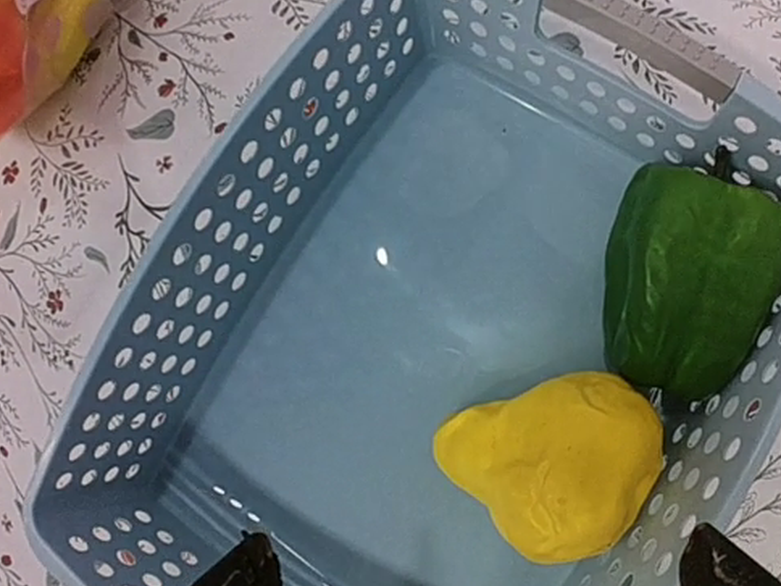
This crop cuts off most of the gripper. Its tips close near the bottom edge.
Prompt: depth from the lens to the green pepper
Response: 17.9 cm.

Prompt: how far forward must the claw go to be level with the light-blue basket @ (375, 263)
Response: 16.4 cm.

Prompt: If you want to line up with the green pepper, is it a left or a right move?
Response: Right.

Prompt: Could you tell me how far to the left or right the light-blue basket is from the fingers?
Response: Left: 4.4 cm.

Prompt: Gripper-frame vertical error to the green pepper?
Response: Up: 2.2 cm.

